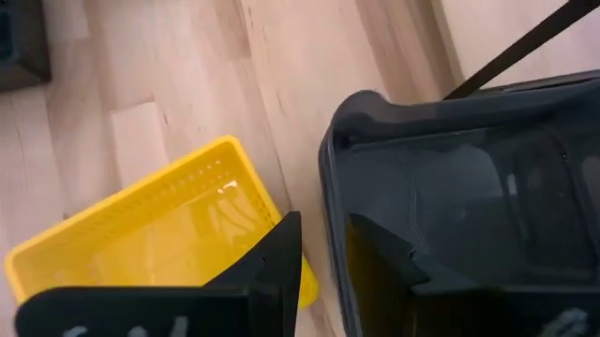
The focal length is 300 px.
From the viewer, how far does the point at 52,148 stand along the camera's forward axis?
0.256 meters

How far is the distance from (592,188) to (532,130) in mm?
64

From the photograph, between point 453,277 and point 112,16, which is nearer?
point 453,277

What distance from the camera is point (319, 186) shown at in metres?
0.260

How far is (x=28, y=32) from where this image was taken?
0.244 metres

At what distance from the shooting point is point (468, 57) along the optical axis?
0.235m

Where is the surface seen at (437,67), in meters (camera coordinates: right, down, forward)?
(0.132, -0.097, 0.285)

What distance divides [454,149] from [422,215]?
0.217 ft

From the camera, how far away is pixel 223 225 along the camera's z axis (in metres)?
0.248

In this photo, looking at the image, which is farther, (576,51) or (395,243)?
(576,51)

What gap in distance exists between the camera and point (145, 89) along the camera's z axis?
0.884ft

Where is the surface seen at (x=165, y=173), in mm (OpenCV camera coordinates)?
(-83, 2, 189)

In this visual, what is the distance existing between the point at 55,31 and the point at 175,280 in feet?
0.828

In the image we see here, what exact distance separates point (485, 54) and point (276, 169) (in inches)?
7.51

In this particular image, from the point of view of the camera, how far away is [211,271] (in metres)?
0.241

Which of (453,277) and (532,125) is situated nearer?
(453,277)

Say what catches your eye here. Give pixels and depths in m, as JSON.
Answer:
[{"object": "dark grey basket", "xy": [450, 187], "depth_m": 0.260}]

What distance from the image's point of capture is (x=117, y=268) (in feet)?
0.783
